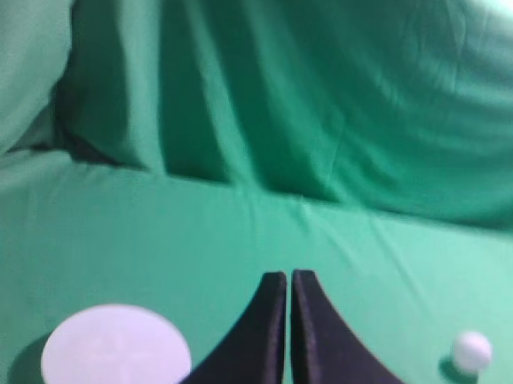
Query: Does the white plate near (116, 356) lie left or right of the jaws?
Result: left
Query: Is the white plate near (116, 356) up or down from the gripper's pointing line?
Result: down
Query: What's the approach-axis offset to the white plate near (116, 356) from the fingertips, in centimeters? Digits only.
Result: 19.1
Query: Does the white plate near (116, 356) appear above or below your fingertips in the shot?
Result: below
